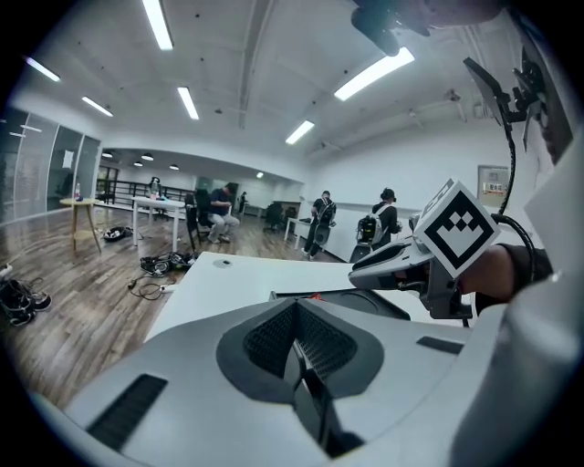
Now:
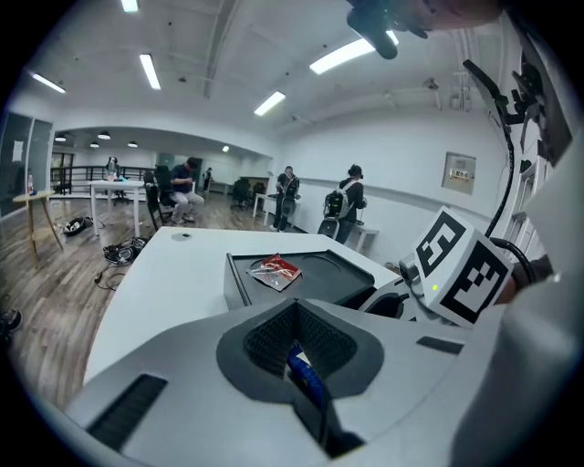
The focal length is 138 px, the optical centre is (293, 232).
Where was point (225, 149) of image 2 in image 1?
[260, 175]
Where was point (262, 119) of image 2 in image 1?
[293, 147]
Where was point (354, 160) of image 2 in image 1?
[386, 184]
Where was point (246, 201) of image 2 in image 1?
[278, 224]
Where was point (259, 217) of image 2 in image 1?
[290, 240]
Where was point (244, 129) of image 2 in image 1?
[276, 157]
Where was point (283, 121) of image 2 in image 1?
[313, 148]
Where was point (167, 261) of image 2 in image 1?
[210, 287]
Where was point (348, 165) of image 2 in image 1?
[380, 189]
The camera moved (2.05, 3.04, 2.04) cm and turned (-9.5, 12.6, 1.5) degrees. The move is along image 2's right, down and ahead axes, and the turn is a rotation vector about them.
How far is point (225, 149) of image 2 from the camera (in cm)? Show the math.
In image 1: (260, 175)
Lens distortion: too large to triangulate
Depth by eye ≈ 426.7 cm
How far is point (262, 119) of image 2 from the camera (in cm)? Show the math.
In image 1: (293, 147)
Lens distortion: too large to triangulate
Depth by eye ≈ 360.1 cm
